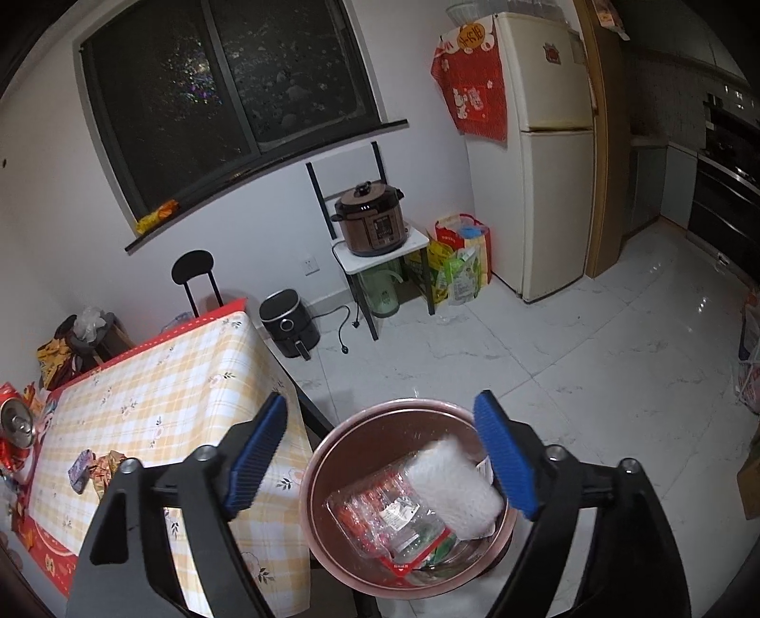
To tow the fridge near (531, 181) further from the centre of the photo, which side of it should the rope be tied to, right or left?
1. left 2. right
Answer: 2.
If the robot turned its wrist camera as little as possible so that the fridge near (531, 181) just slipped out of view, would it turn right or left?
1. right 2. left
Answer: 2.
